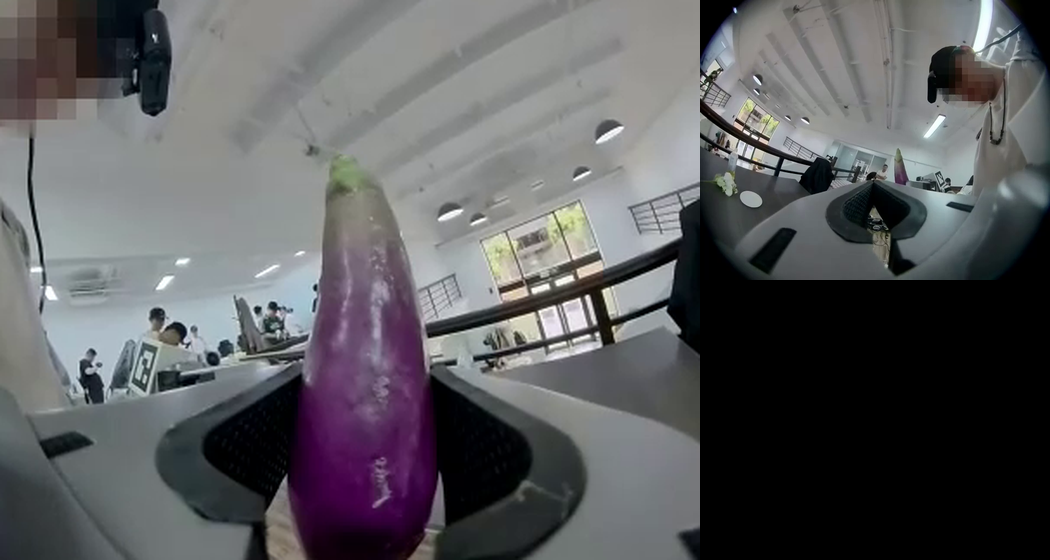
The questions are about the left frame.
Q: Find the distance between the spot at pixel (439,6) and the purple eggplant located at (364,398). Reply in plain English.
A: Close to 3.35 metres.
Q: Find the distance between the spot at pixel (207,229) and the spot at pixel (350,114). Reply in plain English.
A: Close to 2.46 metres.
Q: Find the distance between the spot at pixel (170,189) and the spot at pixel (406,216). Reply in plain English.
A: Close to 5.29 metres.
Q: Find the distance between the spot at pixel (578,293) and the spot at pixel (278,456). Reply in plain English.
A: Close to 1.31 metres.
Q: Who is nearer to the camera, the spot at pixel (578,293) or the purple eggplant located at (364,398)? Reply in plain English.
A: That's the purple eggplant located at (364,398).
Q: What's the distance to the spot at pixel (350,114) from the camera position? Reply in plain English.
A: It's about 3.28 metres away.
Q: What distance separates the spot at pixel (170,189) from the camera? Reply in plain English.
A: 2.41 metres or so.
Q: From the camera, how far is the spot at pixel (439,6)? Reply in plain English.
A: The spot at pixel (439,6) sits about 1.73 metres away.
